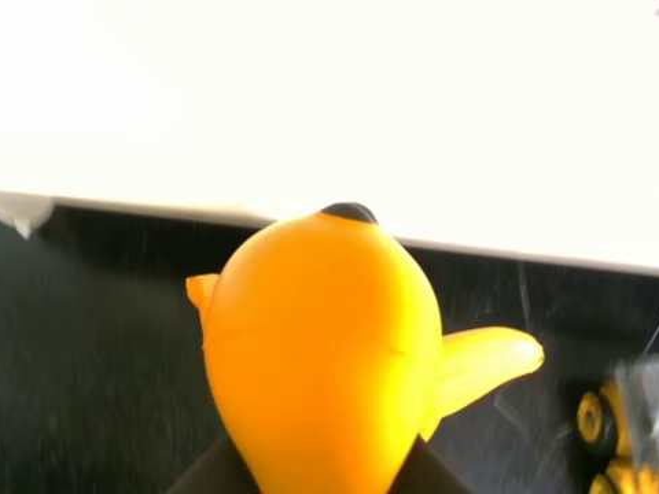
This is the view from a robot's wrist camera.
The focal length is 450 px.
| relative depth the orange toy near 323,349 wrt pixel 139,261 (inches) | -10.8 |
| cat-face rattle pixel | no cat-face rattle in view |
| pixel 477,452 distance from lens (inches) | 10.9 |
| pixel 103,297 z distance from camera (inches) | 13.0 |
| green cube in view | false |
